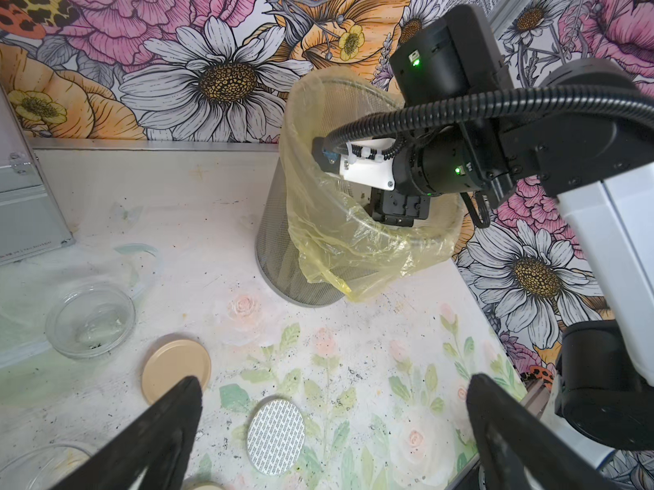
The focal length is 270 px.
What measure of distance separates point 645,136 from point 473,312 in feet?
1.978

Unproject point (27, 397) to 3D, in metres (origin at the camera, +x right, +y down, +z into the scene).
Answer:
(-0.330, 0.158, 0.322)

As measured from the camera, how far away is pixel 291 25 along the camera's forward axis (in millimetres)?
478

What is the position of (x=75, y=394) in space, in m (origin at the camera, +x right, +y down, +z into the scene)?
(-0.292, 0.163, 0.338)

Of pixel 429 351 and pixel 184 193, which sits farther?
pixel 429 351

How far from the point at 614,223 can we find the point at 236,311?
45.3 cm

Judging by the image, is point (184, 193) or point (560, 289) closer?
point (184, 193)

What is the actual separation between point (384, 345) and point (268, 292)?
24.2 cm

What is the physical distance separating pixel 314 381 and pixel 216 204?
346mm

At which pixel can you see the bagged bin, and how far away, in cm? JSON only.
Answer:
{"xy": [277, 263], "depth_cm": 44.4}

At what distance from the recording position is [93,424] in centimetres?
33.3

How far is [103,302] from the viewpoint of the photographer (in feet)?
1.269

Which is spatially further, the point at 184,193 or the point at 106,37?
the point at 184,193

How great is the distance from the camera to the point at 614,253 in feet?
0.619

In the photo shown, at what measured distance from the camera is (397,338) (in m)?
0.554

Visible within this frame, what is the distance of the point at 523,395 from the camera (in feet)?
2.067

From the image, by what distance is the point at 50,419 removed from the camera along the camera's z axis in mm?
322

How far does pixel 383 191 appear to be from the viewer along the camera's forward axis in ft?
0.993
